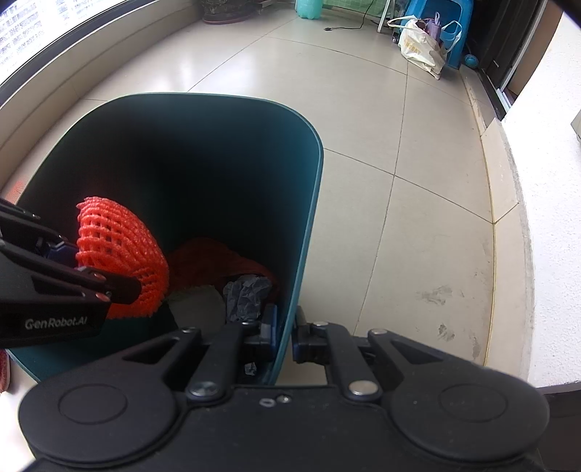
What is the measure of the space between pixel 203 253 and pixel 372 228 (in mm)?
284

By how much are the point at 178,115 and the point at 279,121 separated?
8.5cm

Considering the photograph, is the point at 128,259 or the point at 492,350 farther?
the point at 492,350

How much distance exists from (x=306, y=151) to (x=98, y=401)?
0.523 feet

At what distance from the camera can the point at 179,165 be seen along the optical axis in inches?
9.12

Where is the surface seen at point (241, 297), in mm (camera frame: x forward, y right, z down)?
(332, -57, 62)

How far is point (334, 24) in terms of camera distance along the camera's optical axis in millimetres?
936

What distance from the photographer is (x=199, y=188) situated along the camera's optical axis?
259 mm

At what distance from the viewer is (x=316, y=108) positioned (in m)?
0.59

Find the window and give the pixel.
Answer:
(43, 33)

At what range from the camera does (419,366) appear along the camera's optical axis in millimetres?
61

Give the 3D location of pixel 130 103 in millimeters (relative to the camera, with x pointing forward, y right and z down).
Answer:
(170, -127, -118)

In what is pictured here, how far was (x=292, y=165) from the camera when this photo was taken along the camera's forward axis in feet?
0.61

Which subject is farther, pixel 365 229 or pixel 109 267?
pixel 365 229

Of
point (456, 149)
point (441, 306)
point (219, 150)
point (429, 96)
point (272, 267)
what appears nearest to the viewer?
point (219, 150)

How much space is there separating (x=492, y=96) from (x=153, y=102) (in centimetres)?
116.5

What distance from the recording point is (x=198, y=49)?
2.439 feet

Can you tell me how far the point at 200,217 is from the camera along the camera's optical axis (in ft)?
1.00
